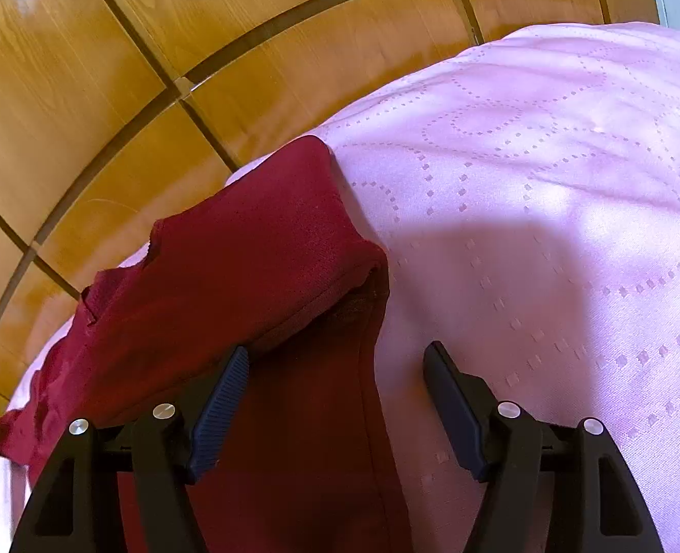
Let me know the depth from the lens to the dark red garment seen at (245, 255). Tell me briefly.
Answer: About 168 millimeters.
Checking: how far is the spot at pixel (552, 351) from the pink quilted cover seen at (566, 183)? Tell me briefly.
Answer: They're about 94 millimeters apart.
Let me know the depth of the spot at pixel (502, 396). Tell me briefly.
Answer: Looks like 90 millimeters.
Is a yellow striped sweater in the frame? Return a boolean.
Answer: False
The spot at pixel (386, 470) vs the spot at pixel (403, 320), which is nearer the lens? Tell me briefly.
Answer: The spot at pixel (386, 470), by the look of it.
